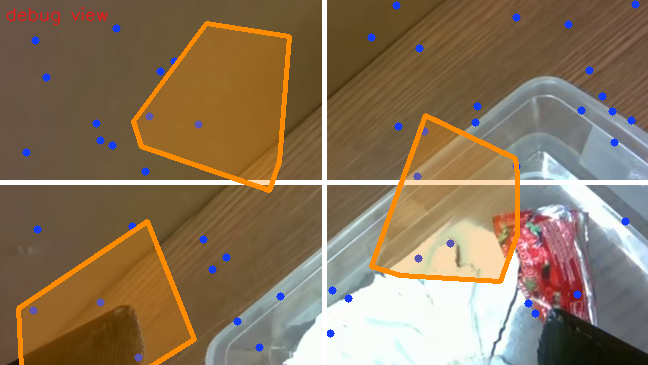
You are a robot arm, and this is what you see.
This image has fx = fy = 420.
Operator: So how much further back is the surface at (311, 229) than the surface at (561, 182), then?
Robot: 9.7 centimeters
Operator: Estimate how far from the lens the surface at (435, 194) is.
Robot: 33.6 centimeters
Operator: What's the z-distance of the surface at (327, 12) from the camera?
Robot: 37.9 centimeters
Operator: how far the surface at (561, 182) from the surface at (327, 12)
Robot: 25.1 centimeters
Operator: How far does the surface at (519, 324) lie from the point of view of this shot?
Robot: 30.7 centimeters
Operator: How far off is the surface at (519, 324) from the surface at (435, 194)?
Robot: 11.6 centimeters
